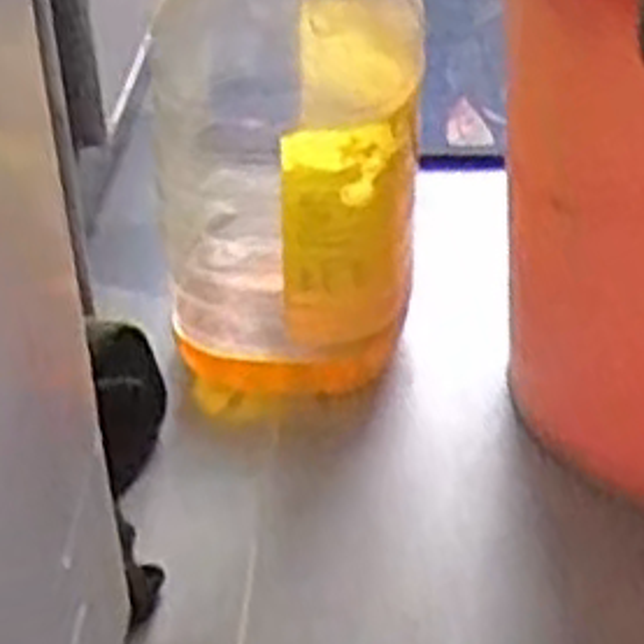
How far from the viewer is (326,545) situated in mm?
786

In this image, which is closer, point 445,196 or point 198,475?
point 198,475

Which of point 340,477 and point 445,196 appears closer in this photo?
point 340,477

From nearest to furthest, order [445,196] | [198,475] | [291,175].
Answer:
[291,175] < [198,475] < [445,196]

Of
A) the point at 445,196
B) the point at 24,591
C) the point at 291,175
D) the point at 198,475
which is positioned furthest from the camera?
the point at 445,196

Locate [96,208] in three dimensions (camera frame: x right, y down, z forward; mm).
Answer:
(-161, -82, 1030)

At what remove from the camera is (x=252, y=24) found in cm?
81.4

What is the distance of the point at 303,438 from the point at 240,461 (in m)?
0.041

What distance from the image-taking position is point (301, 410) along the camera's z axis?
2.808 ft

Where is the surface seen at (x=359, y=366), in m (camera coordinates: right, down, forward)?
(0.022, 0.026, 0.852)

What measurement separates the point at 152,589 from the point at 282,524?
0.081 m

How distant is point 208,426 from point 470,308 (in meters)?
0.268

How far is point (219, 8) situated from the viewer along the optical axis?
2.564ft

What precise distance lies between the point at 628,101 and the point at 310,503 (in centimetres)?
29.2

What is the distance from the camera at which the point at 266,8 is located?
0.807 metres

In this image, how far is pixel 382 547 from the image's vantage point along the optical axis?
0.785 meters

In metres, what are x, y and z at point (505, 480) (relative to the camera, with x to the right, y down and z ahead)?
(0.104, 0.089, 0.808)

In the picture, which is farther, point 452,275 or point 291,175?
point 452,275

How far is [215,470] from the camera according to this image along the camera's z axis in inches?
32.28

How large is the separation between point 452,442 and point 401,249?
0.391 feet

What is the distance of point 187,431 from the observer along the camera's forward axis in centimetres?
85.1

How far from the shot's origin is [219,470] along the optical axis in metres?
0.821

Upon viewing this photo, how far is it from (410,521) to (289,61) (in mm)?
287
